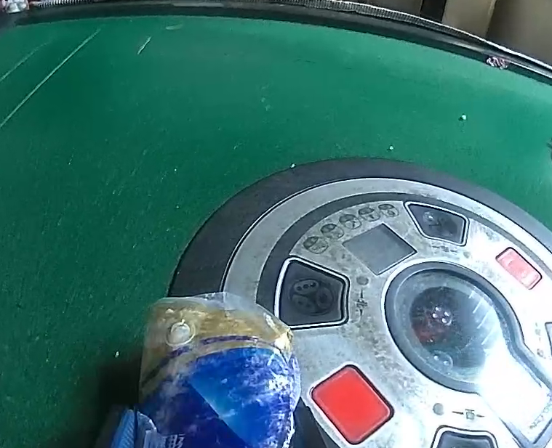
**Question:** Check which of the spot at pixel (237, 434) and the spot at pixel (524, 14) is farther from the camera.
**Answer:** the spot at pixel (524, 14)

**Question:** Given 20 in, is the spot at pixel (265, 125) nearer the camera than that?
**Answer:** yes

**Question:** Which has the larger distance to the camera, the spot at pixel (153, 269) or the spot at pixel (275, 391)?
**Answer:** the spot at pixel (153, 269)

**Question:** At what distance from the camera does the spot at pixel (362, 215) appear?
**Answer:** roughly 8.1 in

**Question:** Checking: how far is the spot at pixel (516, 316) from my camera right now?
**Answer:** roughly 6.8 in

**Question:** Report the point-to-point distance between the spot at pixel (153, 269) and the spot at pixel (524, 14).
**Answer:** roughly 85.4 in

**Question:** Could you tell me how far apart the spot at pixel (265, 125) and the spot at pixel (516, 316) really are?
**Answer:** roughly 6.7 in

